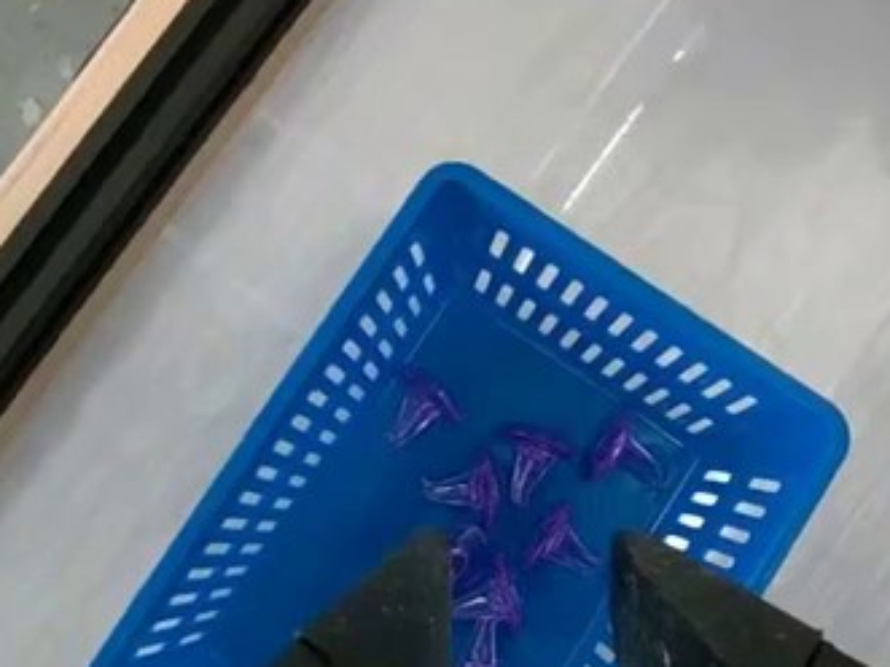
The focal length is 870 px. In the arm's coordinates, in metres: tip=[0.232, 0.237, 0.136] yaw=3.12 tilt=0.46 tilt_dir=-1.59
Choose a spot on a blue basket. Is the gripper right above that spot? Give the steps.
Blue basket: at (367, 434)
Spot straight below the gripper: (494, 539)
Error right in the picture: about -0.035 m
Error up in the picture: about 0.029 m
Picture right, in the arm's axes = (cos(yaw), sin(yaw)) = (cos(3.12), sin(3.12)) = (-1.000, 0.022)
Picture up, in the arm's axes = (-sin(yaw), cos(yaw)) = (-0.022, -1.000)
Move = error right * picture right + error up * picture up = -0.035 * (-1.000, 0.022) + 0.029 * (-0.022, -1.000) = (0.034, -0.030) m
Target = tip + move = (0.232, 0.237) + (0.034, -0.030) = (0.266, 0.207) m
Distance to move = sqrt(0.034^2 + (-0.030)^2) = 0.045 m
Lined up (within 0.02 m)? 0.045 >= 0.02, so no
